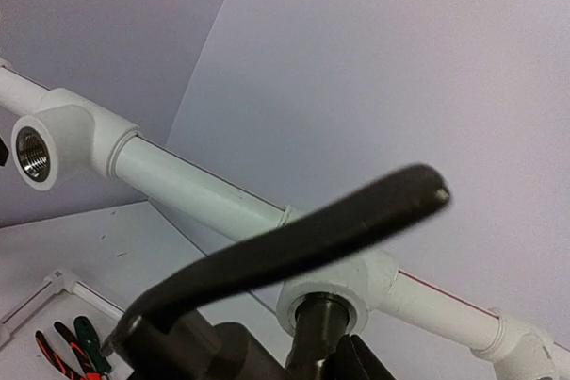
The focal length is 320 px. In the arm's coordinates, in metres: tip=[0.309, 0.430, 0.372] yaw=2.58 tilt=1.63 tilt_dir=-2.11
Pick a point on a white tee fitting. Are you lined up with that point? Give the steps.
White tee fitting: pixel (344, 289)
Going straight down, the gripper lands: below the image
Error right in the image ≈ 0.030 m
Error up in the image ≈ 0.028 m
Image right, in the arm's axes = (cos(yaw), sin(yaw)) = (cos(2.58), sin(2.58)) = (-0.846, 0.533)
Image up, in the arm's axes = (-sin(yaw), cos(yaw)) = (-0.533, -0.846)
Move = error right * image right + error up * image up = 0.030 * (-0.846, 0.533) + 0.028 * (-0.533, -0.846) = (-0.040, -0.008) m
Target = tip + move = (0.309, 0.430) + (-0.040, -0.008) = (0.269, 0.422) m
Length of the move = sqrt((-0.040)^2 + (-0.008)^2) = 0.041 m
Lined up (within 0.02 m)? 0.041 >= 0.02, so no
